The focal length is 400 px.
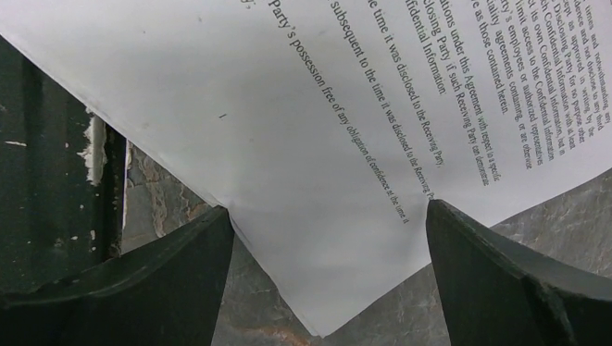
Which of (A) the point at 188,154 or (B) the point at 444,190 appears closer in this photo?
(A) the point at 188,154

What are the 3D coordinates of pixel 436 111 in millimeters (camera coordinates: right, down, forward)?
(50, -23, 149)

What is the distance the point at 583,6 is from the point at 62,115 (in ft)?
0.610

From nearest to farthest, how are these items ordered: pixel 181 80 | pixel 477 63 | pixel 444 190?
pixel 181 80 < pixel 477 63 < pixel 444 190

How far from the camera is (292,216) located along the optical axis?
152 millimetres

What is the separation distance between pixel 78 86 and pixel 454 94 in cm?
12.5

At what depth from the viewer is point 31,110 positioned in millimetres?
121

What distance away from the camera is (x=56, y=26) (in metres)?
0.110

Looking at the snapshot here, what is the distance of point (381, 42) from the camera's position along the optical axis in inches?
5.15

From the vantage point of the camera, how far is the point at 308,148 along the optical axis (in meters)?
0.142

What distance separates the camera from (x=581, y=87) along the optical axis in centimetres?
16.1

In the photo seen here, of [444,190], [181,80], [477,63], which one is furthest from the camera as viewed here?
[444,190]

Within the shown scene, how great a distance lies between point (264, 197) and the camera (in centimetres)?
14.6

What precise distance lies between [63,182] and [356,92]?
0.330 feet

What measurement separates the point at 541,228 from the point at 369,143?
0.127 metres

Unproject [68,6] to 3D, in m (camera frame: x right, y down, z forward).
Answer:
(-0.063, -0.044, 0.108)

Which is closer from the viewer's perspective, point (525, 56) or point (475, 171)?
point (525, 56)

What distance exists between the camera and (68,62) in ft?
0.377

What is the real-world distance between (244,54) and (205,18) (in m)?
0.015

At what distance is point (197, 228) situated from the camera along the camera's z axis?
11.4cm

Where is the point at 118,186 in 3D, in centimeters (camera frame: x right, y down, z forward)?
(-6.3, 0.4, 14.1)

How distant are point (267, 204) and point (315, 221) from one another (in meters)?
0.020
